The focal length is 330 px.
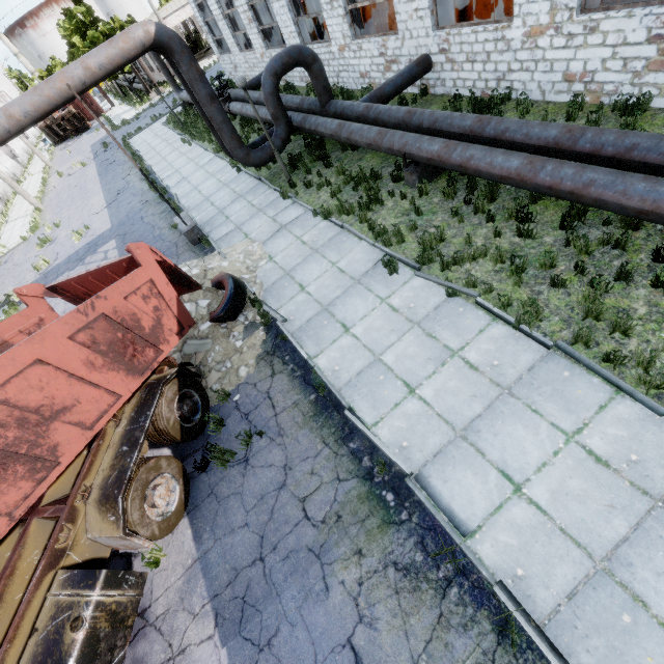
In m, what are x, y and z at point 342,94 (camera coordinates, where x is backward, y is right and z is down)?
(-15.01, 0.49, -10.72)

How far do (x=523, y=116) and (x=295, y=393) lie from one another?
9.43 metres

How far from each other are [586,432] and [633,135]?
16.3ft

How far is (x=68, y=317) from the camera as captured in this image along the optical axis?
4.52m

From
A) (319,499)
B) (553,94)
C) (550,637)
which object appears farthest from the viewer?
(553,94)

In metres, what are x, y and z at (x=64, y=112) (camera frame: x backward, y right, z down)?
(-41.59, -33.47, -27.49)

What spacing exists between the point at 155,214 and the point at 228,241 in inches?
270

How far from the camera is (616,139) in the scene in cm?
563

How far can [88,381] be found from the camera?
4594 mm

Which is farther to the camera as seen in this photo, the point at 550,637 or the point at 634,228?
the point at 634,228

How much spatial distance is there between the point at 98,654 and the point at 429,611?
3.98 m

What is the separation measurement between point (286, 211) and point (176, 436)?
7.81 m

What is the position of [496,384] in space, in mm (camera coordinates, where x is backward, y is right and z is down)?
(-5246, 2598, 828)

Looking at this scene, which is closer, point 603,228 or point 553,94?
point 603,228

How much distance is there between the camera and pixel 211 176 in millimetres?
15742

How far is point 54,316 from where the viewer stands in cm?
720

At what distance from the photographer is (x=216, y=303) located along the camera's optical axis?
27.9 feet

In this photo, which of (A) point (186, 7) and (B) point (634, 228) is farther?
(A) point (186, 7)

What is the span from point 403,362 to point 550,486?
9.03ft

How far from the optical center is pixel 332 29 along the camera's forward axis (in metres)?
14.1

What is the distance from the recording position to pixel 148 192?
17.9 meters

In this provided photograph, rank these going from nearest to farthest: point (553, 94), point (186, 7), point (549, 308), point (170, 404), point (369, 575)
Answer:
point (369, 575) < point (549, 308) < point (170, 404) < point (553, 94) < point (186, 7)

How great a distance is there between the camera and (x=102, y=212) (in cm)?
1903
